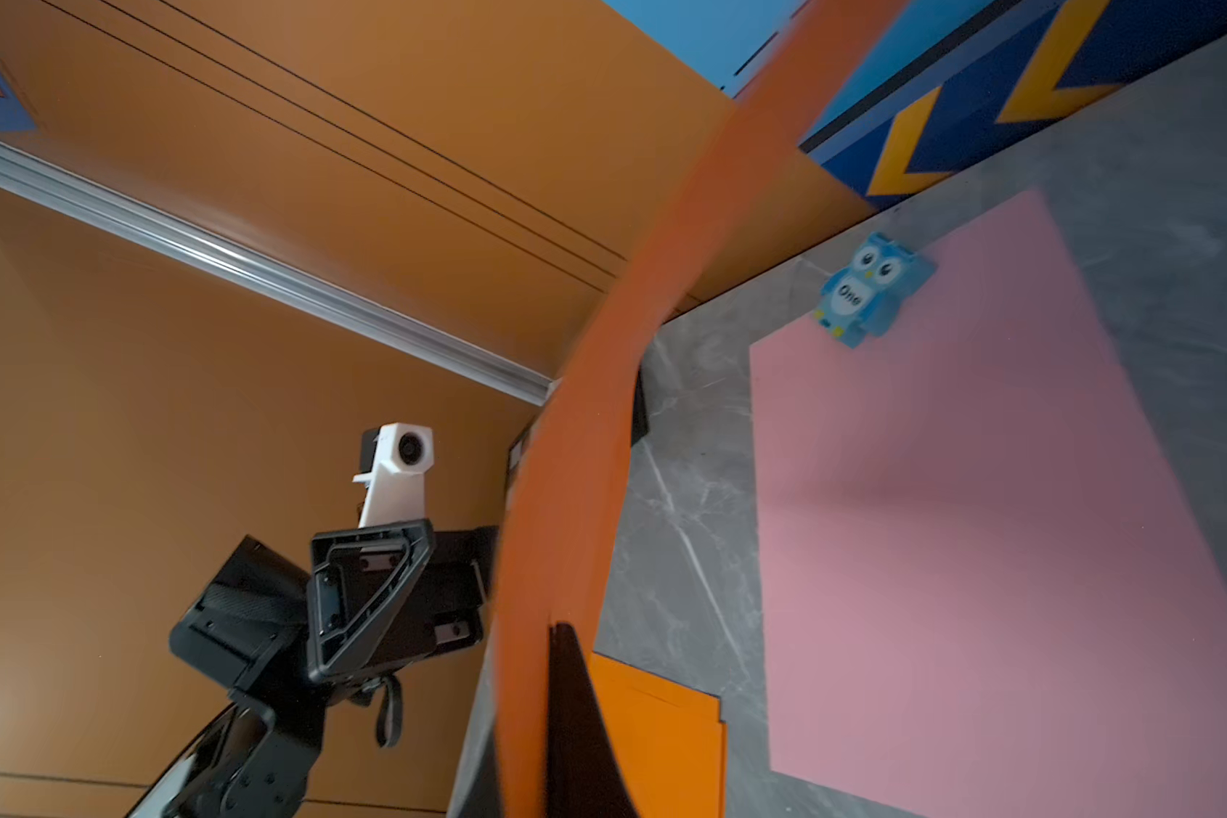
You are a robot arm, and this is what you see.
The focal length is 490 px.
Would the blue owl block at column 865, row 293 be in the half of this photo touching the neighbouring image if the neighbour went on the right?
yes
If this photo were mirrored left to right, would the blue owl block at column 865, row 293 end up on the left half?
yes
